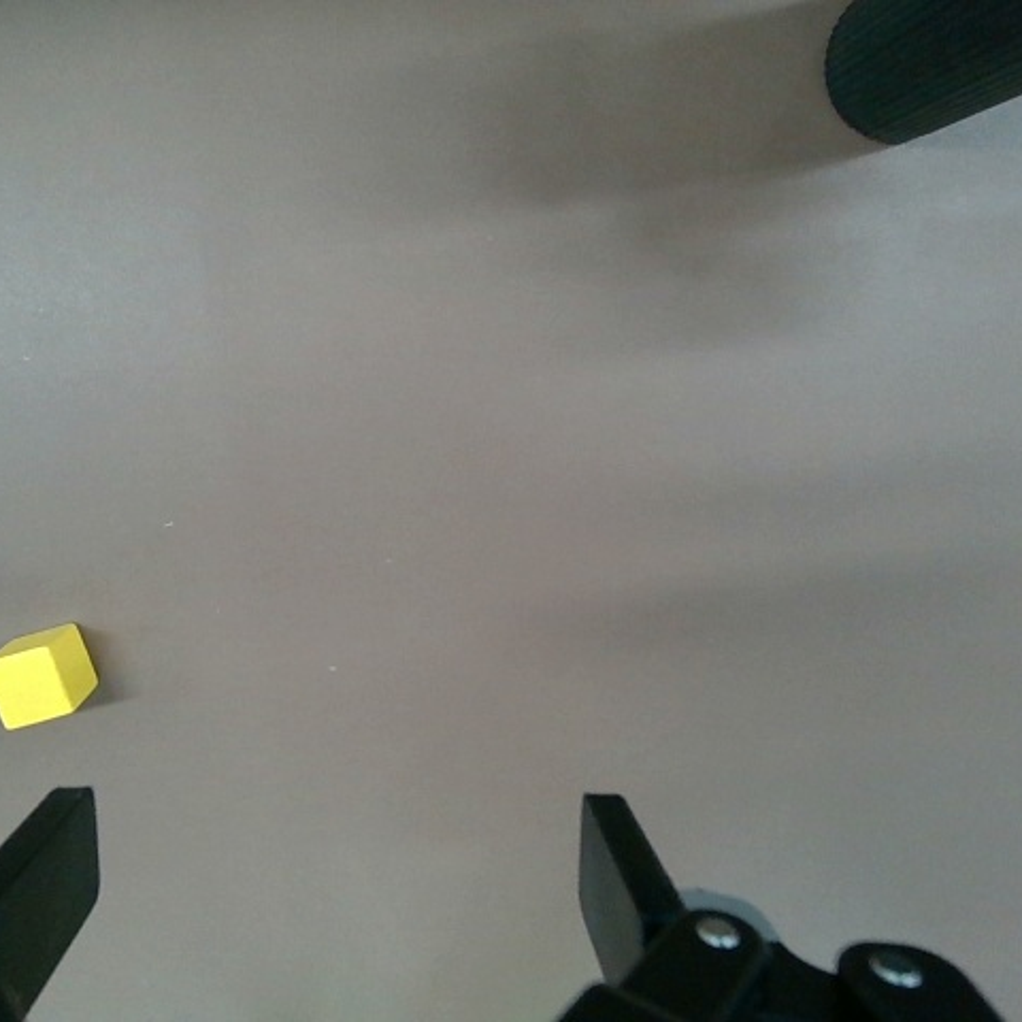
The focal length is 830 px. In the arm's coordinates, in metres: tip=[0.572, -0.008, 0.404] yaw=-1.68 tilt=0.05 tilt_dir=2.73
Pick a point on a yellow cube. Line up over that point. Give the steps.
Yellow cube: pixel (39, 680)
Where the gripper would land: (388, 503)
Error right in the image ≈ -0.229 m
Error up in the image ≈ -0.106 m
Image right, in the arm's axes = (cos(yaw), sin(yaw)) = (cos(-1.68), sin(-1.68)) = (-0.109, -0.994)
Image up, in the arm's axes = (-sin(yaw), cos(yaw)) = (0.994, -0.109)
Move = error right × image right + error up × image up = -0.229 × (-0.109, -0.994) + (-0.106) × (0.994, -0.109) = (-0.080, 0.239) m
Target = tip + move = (0.572, -0.008) + (-0.080, 0.239) = (0.492, 0.231) m
Length of the move = √((-0.080)² + 0.239²) = 0.252 m
Lined up to begin with (within 0.02 m)? 0.252 ≥ 0.02, so no
